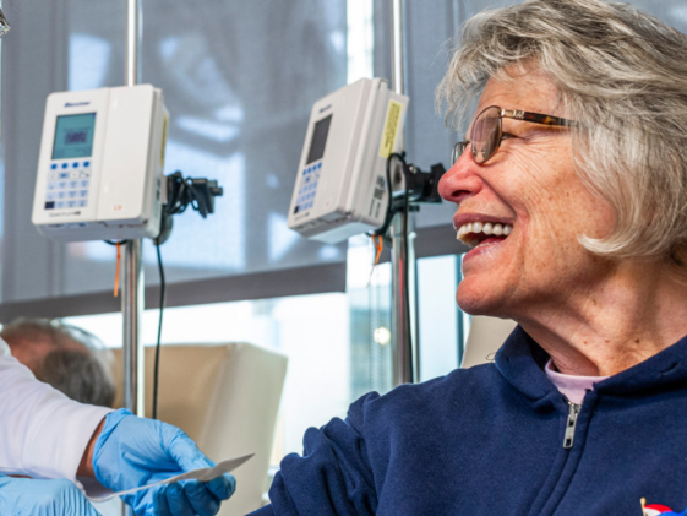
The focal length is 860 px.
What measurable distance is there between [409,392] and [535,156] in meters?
0.34

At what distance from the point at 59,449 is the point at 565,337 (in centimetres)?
81

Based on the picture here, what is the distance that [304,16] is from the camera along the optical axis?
2.50m

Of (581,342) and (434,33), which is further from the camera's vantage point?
(434,33)

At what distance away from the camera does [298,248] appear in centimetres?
247

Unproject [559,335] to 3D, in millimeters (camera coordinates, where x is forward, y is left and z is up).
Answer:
(1032, -262, -94)

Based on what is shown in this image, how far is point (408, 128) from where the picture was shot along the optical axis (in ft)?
7.16

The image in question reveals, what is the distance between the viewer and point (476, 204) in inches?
42.2

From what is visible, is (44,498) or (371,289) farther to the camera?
(371,289)

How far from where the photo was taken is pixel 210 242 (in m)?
2.62

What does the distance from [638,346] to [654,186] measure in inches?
7.5

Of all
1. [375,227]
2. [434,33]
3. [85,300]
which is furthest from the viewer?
[85,300]

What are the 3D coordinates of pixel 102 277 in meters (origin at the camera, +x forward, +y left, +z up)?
(2.95, 0.80, -0.06)

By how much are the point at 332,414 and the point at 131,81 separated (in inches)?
41.8

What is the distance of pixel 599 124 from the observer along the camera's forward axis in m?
0.98

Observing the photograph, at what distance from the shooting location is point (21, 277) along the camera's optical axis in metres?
3.15

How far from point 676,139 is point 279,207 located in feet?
5.37

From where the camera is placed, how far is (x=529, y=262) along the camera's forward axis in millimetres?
997

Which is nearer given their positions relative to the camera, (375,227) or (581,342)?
(581,342)

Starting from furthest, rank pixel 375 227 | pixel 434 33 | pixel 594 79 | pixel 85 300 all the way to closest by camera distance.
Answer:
pixel 85 300, pixel 434 33, pixel 375 227, pixel 594 79

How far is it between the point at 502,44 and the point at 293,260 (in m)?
1.45

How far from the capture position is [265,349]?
2.39 metres

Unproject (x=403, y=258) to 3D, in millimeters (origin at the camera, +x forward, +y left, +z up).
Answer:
(1820, -128, 0)
